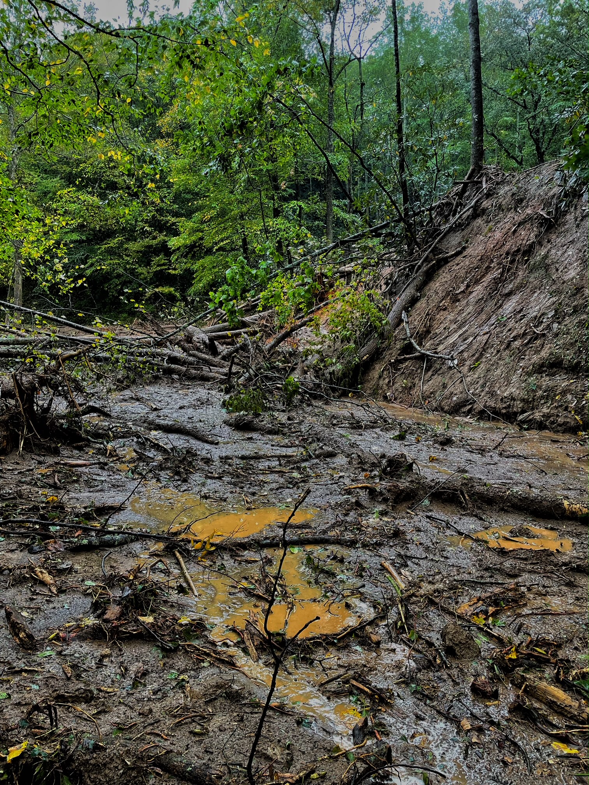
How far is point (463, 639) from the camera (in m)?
2.328
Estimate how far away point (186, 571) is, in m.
3.020
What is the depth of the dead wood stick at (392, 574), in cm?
306.4
